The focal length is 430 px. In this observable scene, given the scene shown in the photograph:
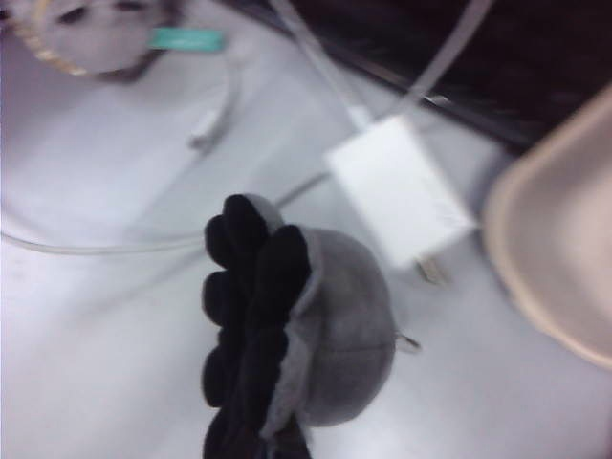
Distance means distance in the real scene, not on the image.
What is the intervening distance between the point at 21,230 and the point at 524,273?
10.34 inches

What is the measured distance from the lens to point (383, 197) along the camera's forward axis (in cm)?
20.5

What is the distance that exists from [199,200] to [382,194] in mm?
102

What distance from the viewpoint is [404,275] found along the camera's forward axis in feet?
0.753

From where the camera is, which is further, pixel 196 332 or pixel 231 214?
pixel 196 332

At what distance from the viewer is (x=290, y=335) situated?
93 millimetres

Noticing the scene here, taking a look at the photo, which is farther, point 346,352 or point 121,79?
point 121,79

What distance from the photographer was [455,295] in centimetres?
22.7

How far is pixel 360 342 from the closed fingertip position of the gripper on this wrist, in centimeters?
2.9

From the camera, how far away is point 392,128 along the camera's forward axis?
0.684 feet

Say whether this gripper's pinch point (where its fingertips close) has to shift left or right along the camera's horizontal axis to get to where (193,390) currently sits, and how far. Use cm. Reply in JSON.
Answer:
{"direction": "left", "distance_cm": 5.2}

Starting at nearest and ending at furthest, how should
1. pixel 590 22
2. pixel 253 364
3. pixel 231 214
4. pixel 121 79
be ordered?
pixel 253 364 < pixel 231 214 < pixel 590 22 < pixel 121 79

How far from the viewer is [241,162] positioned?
0.243m

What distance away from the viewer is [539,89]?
0.201 metres

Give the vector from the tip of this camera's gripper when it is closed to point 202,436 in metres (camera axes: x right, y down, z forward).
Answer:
(-0.047, 0.069, 0.127)

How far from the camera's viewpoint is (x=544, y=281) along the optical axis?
202 millimetres

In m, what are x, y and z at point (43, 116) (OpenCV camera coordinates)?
(-0.155, -0.065, 0.253)

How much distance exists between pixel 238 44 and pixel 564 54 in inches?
6.66

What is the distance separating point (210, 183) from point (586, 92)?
0.623 ft

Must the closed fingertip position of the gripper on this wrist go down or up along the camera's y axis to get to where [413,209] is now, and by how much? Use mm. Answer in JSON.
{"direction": "up", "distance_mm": 46}

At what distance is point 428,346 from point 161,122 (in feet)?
0.627

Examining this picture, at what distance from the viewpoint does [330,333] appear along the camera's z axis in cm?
10.7

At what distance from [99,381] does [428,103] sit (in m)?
0.226

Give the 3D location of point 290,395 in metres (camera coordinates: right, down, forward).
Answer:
(-0.004, 0.033, 0.087)

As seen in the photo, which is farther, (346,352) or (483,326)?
(483,326)

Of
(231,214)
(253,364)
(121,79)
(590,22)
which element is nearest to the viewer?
(253,364)

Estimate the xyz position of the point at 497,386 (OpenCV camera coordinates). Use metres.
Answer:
(0.094, 0.080, 0.220)
